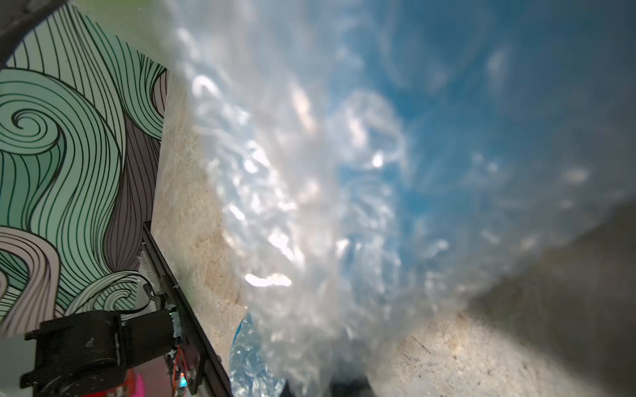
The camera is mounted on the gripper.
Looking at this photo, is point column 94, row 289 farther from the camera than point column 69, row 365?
Yes
